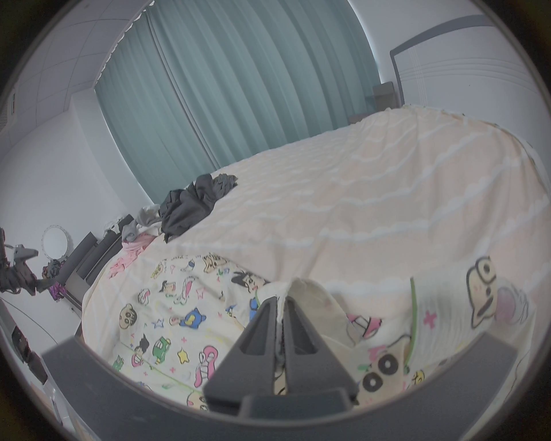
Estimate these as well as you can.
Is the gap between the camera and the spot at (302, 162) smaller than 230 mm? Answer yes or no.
no
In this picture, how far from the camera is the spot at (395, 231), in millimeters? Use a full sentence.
The range from the camera to the spot at (395, 231) is 154 mm.
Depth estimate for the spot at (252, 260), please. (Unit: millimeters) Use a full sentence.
The spot at (252, 260) sits 224 mm from the camera.
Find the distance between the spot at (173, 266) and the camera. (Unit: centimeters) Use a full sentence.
The spot at (173, 266) has a depth from the camera of 28.7 cm.
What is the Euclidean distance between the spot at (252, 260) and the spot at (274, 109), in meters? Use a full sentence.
The 3D distance between the spot at (252, 260) and the spot at (274, 109) comes to 1.341 m.
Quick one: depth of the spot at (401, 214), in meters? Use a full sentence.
The estimated depth of the spot at (401, 214) from the camera is 0.167 m.
